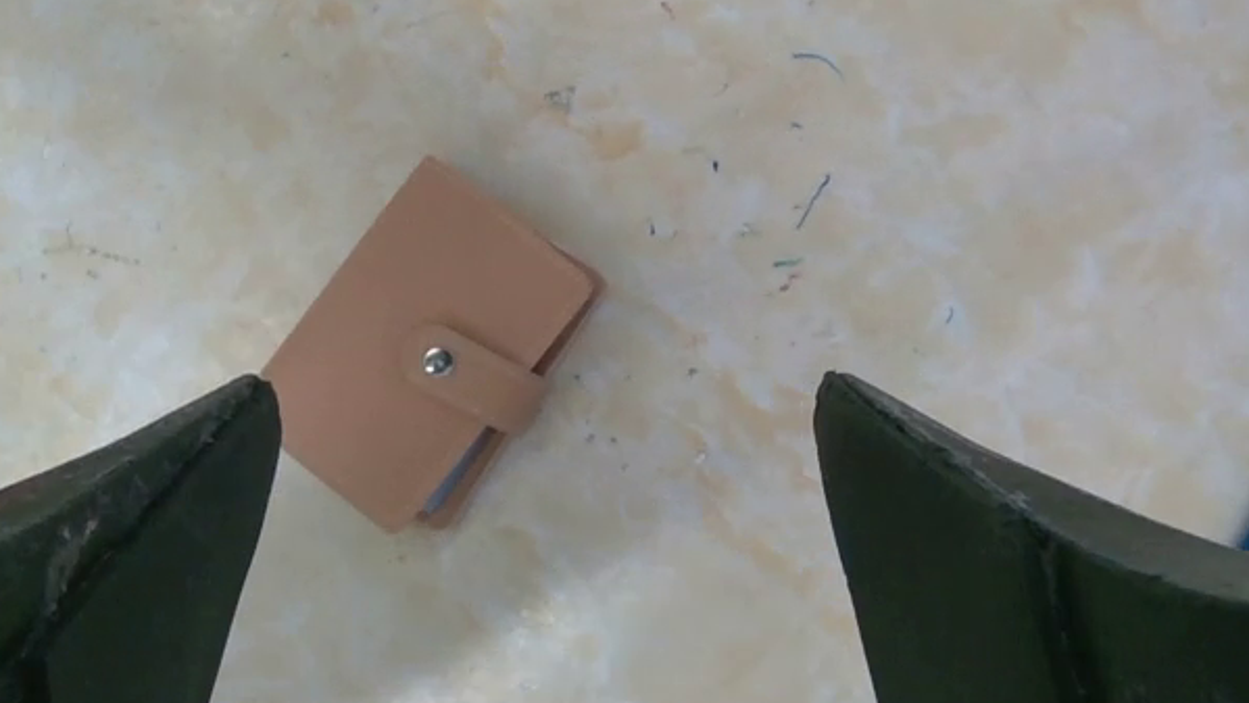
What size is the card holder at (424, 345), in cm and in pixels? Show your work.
True size ≈ 10.4 cm
Edge pixels: (329, 485), (526, 223)
Size in the image = sqrt((526 - 329)^2 + (485 - 223)^2) = 328 px
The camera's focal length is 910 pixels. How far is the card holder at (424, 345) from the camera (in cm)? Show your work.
Distance = focal length * true size / size in the image = 910 * 10.4 / 328 = 28.9 cm
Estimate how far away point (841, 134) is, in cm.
34.0
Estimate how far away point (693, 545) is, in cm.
31.4
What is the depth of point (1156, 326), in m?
0.34
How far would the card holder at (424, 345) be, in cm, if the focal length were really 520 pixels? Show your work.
Distance = focal length * true size / size in the image = 520 * 10.4 / 328 = 16.5 cm
